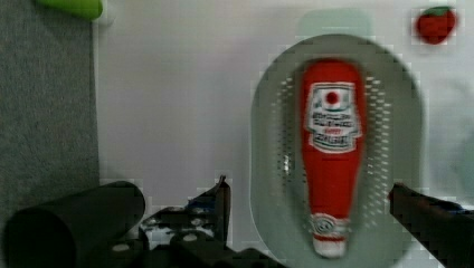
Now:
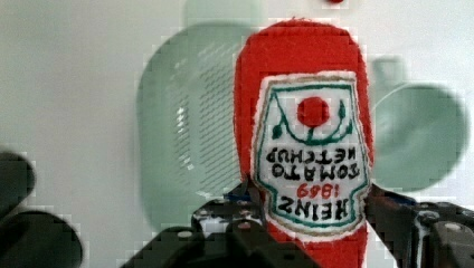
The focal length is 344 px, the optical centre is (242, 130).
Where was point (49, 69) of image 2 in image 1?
out of view
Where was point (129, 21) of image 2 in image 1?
out of view
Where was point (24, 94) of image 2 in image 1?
out of view
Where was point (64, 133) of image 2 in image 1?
out of view
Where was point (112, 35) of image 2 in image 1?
out of view
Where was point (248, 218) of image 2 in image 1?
on the gripper
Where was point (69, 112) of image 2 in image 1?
out of view
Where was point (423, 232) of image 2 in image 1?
on the gripper
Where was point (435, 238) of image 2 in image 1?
on the gripper
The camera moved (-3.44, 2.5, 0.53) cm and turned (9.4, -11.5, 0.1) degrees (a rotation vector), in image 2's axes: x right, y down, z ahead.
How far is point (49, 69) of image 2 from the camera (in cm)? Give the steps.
Match in image 1: out of view, so can't triangulate
Estimated depth: about 39.5 cm
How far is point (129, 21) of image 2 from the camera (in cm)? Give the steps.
Match in image 1: out of view, so can't triangulate
Estimated depth: about 39.3 cm
